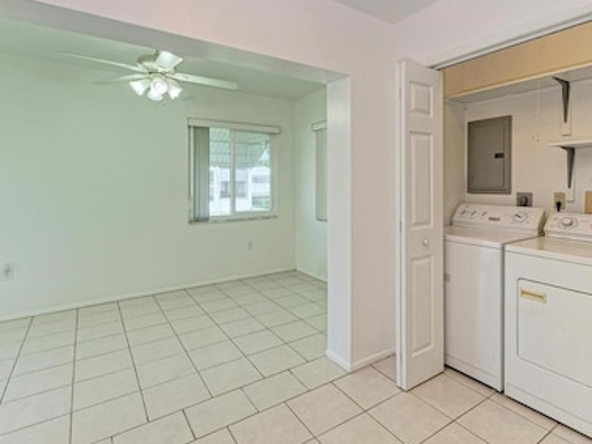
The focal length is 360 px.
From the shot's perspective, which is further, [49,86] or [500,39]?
[49,86]

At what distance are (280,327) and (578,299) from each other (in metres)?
2.40

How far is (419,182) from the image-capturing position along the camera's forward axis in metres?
2.28

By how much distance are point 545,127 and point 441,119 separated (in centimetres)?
87

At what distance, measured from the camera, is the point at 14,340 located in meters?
3.51

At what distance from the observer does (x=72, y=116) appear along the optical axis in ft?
13.2

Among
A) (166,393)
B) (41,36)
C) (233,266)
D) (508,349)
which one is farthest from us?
(233,266)

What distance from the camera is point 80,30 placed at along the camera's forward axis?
5.83 ft

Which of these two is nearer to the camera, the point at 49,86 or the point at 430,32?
the point at 430,32

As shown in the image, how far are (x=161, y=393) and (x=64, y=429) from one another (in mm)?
496

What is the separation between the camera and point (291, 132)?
17.4 ft

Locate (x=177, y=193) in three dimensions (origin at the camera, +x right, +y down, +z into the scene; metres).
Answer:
(-1.42, -0.41, 4.64)

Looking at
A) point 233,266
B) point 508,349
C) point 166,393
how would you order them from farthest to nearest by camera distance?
point 233,266 > point 166,393 > point 508,349

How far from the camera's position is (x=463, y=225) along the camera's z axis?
2.84 meters

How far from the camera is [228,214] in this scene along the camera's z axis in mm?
5061

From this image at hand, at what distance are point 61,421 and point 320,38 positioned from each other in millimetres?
2750

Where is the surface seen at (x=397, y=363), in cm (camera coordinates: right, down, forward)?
(70, 91, 244)

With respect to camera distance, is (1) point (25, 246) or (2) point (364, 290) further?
(1) point (25, 246)

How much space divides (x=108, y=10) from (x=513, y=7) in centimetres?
210

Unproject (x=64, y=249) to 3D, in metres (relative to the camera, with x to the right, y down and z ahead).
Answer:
(-2.39, 0.23, 4.17)

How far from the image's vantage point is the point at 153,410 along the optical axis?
7.79 feet

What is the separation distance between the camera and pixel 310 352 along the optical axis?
9.73ft

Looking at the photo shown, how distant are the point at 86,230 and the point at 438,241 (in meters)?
3.71
